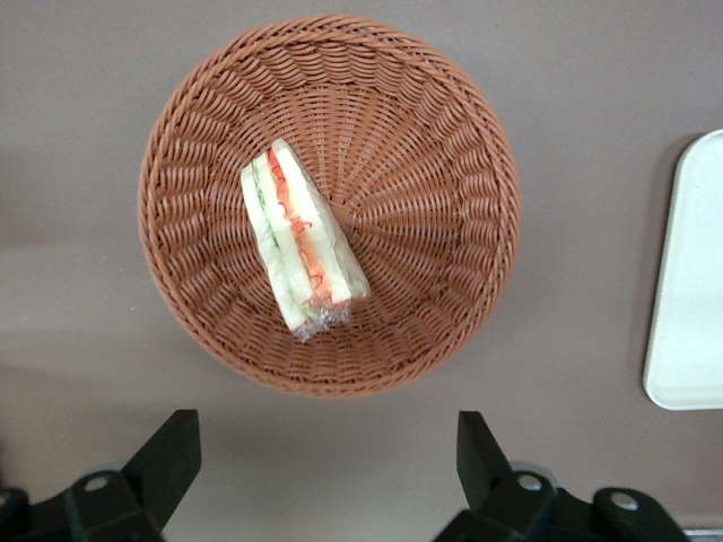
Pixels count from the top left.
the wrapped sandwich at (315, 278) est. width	5.6 cm
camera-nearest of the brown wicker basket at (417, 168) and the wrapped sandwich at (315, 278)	the wrapped sandwich
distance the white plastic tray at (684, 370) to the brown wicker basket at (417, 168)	33.5 cm
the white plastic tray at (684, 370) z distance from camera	43.0 cm
